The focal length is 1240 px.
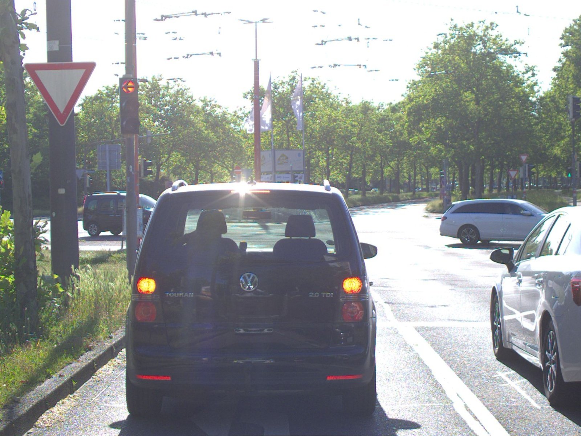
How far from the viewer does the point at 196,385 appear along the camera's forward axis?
314 inches

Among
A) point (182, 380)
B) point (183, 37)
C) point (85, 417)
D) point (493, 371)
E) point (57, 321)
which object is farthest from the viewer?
point (183, 37)

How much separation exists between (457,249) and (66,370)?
92.7 ft

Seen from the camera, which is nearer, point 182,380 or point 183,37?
point 182,380

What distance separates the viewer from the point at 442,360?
38.4ft

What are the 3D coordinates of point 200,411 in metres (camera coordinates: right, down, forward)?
(-0.60, 1.28, 8.29)

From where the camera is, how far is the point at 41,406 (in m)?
8.40

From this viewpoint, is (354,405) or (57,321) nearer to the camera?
(354,405)

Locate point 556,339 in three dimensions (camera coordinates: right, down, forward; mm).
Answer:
(1993, 906, 9314)

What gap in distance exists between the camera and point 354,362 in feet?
26.3

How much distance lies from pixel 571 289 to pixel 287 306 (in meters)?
2.13

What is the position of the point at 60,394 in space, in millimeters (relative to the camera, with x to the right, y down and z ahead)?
(-1651, 1259, 8952)

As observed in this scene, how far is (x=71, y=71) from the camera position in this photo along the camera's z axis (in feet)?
47.4

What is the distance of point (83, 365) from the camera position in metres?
10.4

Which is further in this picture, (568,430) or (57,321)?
(57,321)

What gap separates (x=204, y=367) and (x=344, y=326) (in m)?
0.93

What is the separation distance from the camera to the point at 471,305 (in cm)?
1795

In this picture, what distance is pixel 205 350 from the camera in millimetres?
8016

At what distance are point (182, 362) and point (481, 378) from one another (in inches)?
140

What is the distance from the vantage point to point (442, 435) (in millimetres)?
8072

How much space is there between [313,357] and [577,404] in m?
2.14

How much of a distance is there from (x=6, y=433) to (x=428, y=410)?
3.18m

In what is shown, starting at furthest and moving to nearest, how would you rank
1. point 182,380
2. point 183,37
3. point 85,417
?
point 183,37 → point 85,417 → point 182,380
